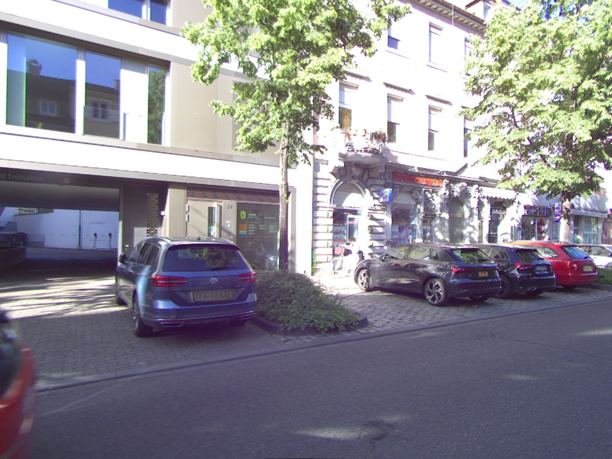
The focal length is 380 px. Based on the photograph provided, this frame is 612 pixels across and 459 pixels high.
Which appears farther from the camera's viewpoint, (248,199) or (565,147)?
(565,147)

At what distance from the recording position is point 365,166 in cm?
1567

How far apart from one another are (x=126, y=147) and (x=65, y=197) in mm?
8564

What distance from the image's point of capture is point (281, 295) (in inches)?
264

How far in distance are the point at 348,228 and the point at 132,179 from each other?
8.40 m

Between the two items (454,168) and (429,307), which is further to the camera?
(454,168)

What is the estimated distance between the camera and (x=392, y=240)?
17707 mm

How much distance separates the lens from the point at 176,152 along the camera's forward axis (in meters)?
11.5

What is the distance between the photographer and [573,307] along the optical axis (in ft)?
28.0

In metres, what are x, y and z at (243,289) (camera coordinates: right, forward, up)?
(-0.93, 5.54, -0.86)

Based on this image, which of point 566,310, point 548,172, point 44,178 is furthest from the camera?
point 548,172

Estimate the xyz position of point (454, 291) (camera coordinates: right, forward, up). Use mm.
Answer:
(3333, 8487, -1340)

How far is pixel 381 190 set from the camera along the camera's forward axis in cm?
1565

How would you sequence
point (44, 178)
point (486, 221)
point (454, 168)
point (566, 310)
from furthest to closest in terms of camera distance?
point (486, 221), point (454, 168), point (44, 178), point (566, 310)

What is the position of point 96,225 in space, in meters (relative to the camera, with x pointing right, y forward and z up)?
(-18.16, 32.40, 0.37)

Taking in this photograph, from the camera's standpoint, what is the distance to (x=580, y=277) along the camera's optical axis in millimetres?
11373

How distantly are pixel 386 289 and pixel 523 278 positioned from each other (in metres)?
3.50

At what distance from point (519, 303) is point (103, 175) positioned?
1182 centimetres

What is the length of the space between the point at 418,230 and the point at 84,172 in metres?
13.6

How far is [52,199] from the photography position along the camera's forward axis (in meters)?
18.4

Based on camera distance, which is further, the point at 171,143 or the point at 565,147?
the point at 565,147

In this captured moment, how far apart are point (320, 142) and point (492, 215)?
17.7 metres

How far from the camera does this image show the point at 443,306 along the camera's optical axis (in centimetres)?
844
